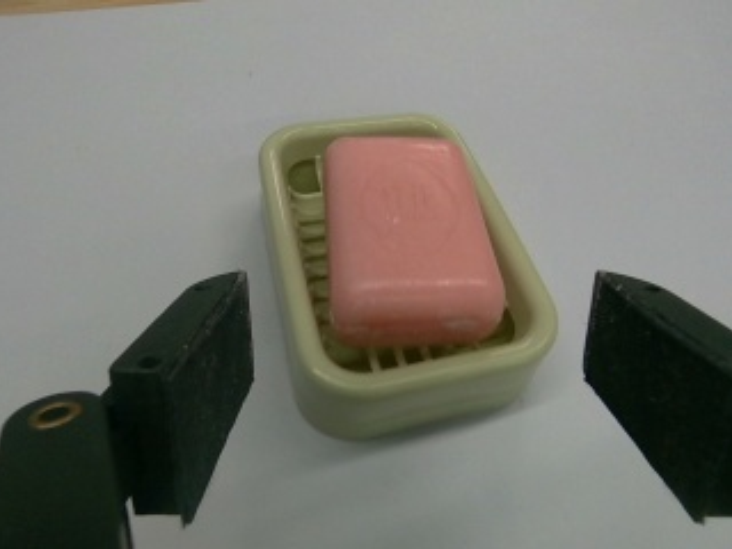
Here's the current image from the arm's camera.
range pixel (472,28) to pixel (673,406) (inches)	12.1
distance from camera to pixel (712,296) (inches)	8.2
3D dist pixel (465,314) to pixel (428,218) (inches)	1.4
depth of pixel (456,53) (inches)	12.0
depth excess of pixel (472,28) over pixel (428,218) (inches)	6.4
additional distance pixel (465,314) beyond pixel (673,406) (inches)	2.9
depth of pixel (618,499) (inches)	6.2
